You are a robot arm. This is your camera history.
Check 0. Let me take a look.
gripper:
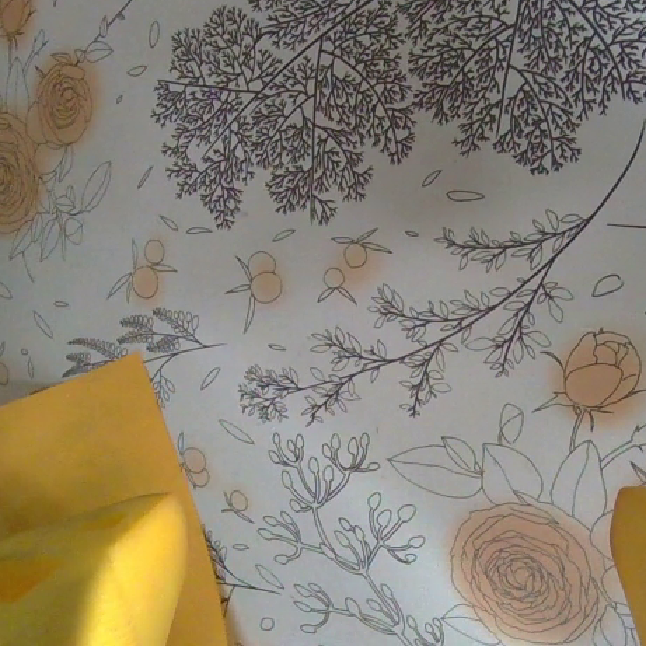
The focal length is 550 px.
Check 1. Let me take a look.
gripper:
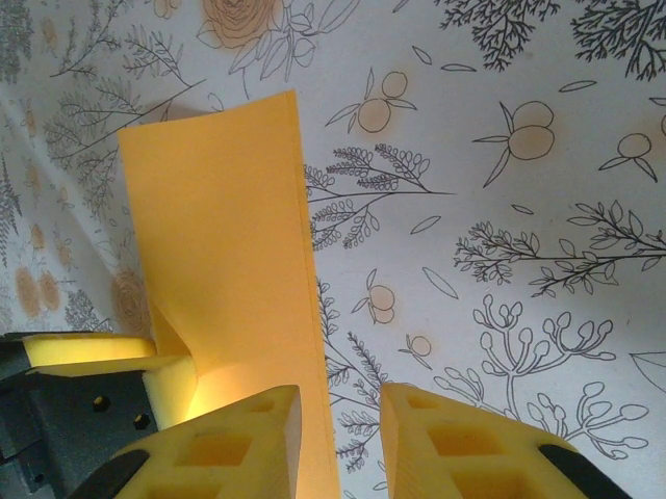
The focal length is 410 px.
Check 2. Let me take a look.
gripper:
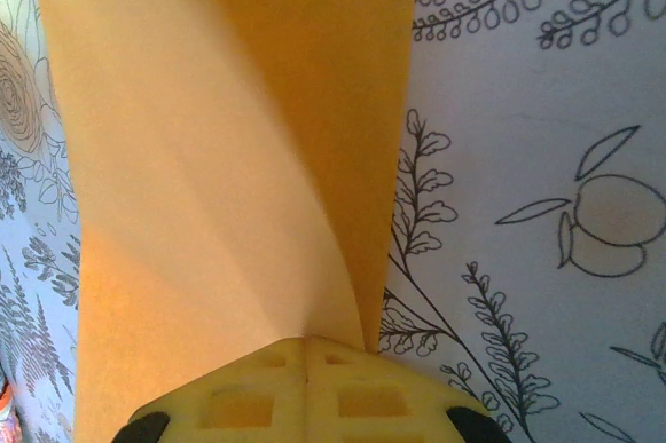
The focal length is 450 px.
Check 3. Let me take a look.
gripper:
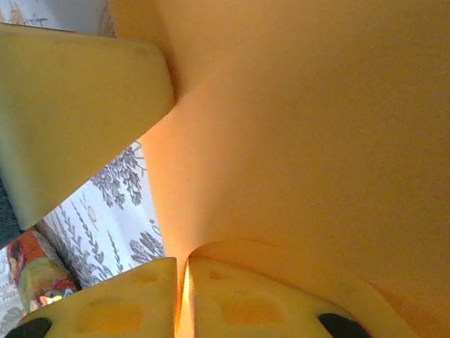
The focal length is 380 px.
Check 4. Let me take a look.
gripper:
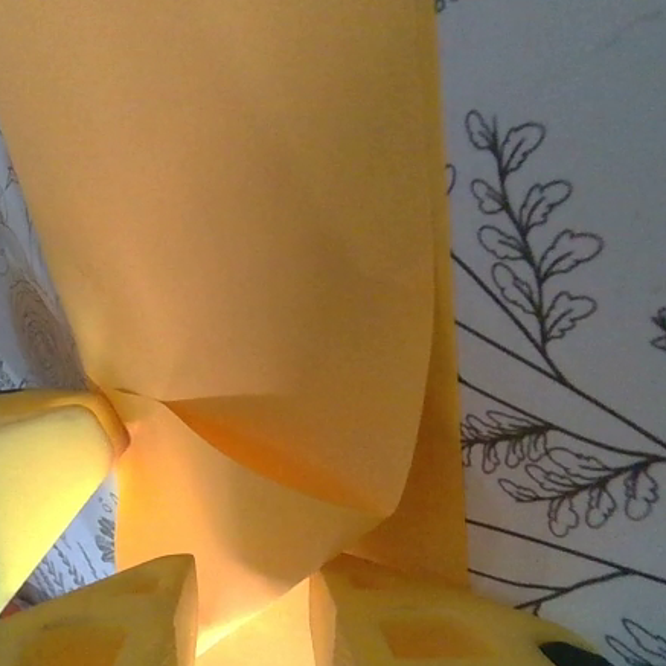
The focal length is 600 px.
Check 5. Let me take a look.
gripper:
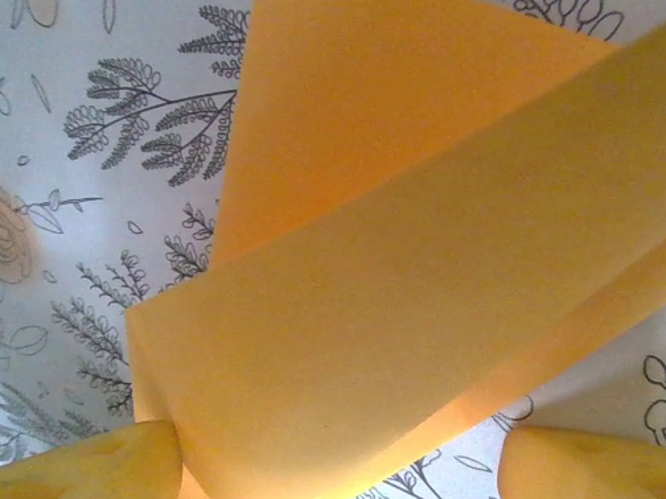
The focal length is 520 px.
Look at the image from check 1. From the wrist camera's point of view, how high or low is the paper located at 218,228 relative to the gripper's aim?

Estimate: 6 millimeters up.

